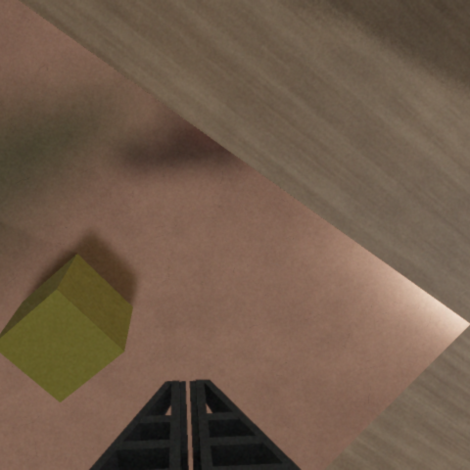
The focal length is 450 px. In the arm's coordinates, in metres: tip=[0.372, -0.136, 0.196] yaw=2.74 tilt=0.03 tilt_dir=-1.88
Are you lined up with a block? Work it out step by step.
Block: at (67, 329)
Where the gripper would land: (182, 218)
Error right in the image: about -0.064 m
Error up in the image: about -0.044 m
Image right, in the arm's axes = (cos(yaw), sin(yaw)) = (cos(2.74), sin(2.74)) = (-0.920, 0.391)
Image up, in the arm's axes = (-sin(yaw), cos(yaw)) = (-0.391, -0.920)
Move = error right * image right + error up * image up = -0.064 * (-0.920, 0.391) + (-0.044) * (-0.391, -0.920) = (0.076, 0.015) m
New position = tip + move = (0.372, -0.136) + (0.076, 0.015) = (0.448, -0.121) m
Length of the move = sqrt(0.076^2 + 0.015^2) = 0.077 m
Lined up (within 0.02 m)? 0.077 >= 0.02, so no
